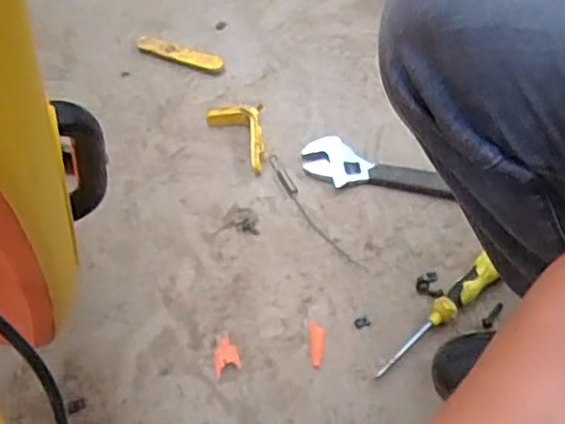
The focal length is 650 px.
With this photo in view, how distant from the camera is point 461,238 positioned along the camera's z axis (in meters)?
0.760

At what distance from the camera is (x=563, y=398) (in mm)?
297

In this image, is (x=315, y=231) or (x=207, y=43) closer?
(x=315, y=231)

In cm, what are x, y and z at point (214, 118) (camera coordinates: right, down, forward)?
(-9.5, -13.0, 91.8)

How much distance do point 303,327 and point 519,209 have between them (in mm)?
347

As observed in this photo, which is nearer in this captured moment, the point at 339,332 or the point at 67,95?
the point at 339,332

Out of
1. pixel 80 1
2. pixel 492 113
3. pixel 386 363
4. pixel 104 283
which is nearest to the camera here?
pixel 492 113

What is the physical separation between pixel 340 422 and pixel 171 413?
0.173 m

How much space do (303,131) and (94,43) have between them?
0.456 meters

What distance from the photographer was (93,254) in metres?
0.800

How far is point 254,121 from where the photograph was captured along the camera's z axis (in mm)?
880

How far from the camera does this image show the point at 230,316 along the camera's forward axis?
74.1 cm

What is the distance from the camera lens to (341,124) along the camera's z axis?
893 mm

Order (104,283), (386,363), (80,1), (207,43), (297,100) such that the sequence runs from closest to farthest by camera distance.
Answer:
(386,363) < (104,283) < (297,100) < (207,43) < (80,1)

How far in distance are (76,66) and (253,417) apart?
65.8cm

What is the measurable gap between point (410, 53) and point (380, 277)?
0.387 metres

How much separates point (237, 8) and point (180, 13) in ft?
0.311

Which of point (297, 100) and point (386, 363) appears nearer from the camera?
point (386, 363)

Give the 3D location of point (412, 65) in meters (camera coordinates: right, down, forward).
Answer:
(0.080, -0.090, 0.397)

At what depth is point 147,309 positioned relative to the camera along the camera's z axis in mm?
761

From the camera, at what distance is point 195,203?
846 millimetres

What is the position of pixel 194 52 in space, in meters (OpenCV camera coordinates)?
(-0.134, -0.244, 1.010)

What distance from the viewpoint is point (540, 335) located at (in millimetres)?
310
